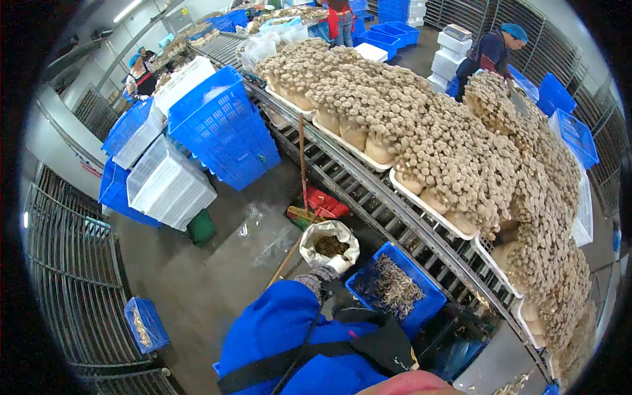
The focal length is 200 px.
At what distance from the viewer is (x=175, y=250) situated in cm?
152.5

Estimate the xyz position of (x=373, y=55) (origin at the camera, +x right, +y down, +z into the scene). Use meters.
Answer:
(0.414, -1.282, 1.456)

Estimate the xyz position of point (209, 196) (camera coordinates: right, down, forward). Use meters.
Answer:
(-1.131, -0.012, 1.703)

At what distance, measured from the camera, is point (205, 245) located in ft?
5.146

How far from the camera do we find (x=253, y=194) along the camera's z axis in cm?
172.2

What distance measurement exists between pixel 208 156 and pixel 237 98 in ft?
1.626

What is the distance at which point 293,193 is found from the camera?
1.752 metres

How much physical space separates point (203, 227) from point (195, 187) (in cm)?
38.0

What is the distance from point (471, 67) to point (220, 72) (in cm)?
192.9

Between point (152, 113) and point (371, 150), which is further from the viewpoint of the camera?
point (152, 113)

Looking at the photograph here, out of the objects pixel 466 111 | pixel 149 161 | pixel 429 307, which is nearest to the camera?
pixel 466 111

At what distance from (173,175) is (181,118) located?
46.6 centimetres

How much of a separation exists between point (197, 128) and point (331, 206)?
3.591 ft

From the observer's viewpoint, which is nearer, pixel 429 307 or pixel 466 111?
pixel 466 111

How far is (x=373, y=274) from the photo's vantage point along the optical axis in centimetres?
132.9

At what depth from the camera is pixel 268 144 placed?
1510 millimetres

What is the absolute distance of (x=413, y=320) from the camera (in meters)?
1.104

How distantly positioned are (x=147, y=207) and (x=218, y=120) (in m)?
0.916

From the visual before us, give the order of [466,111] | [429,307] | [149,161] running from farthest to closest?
[149,161]
[429,307]
[466,111]

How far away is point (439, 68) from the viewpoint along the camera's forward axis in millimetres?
1720

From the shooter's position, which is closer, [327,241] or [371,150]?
[371,150]

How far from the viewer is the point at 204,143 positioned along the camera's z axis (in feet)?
3.863

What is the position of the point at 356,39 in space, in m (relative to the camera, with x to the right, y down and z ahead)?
(0.385, -2.076, 2.043)
